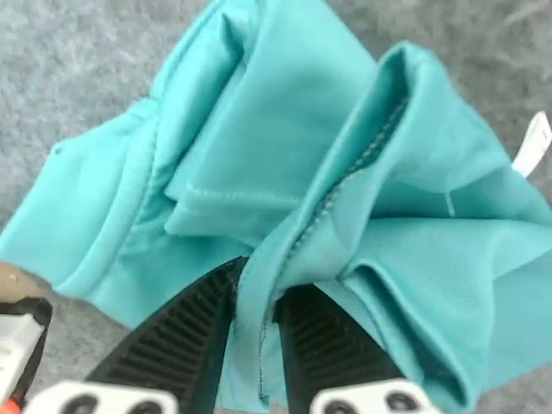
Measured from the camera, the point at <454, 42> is 0.120 m away.
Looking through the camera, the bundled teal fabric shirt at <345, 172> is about 0.099 m away.
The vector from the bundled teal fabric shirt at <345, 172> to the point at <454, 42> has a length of 0.060 m.
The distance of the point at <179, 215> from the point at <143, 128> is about 0.026 m.
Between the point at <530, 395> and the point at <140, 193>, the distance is 0.208 m.
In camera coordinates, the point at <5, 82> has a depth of 0.124 m.
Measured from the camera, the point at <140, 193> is 0.109 m away.
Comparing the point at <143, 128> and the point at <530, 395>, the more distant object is the point at <530, 395>.
